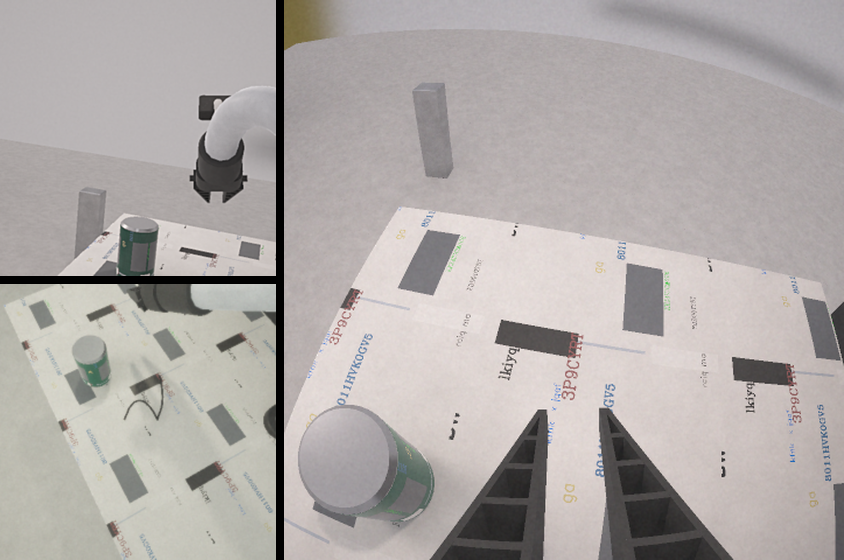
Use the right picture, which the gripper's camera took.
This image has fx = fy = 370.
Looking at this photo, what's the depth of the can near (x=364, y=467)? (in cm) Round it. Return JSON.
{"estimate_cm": 18}

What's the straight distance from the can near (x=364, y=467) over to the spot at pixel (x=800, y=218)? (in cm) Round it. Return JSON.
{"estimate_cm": 235}

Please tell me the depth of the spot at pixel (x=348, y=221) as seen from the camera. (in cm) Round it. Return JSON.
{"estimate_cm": 156}

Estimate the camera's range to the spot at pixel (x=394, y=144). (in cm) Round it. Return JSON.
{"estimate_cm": 198}

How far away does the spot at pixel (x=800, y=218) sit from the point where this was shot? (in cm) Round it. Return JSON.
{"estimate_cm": 190}

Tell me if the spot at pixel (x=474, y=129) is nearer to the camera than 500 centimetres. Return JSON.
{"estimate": true}

